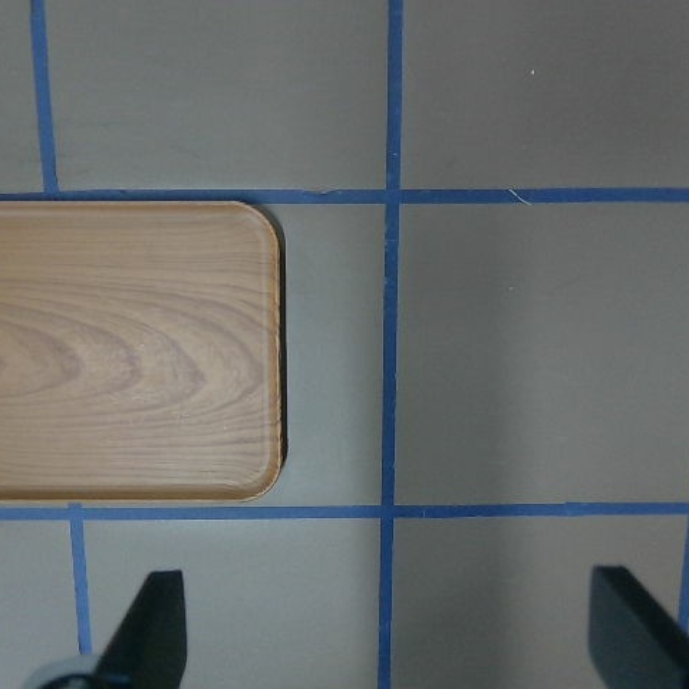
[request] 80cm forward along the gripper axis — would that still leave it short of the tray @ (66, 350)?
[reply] nope
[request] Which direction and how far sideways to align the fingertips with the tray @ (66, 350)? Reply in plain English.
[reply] The left/right gap between the gripper fingers and the tray @ (66, 350) measures 208mm to the left.
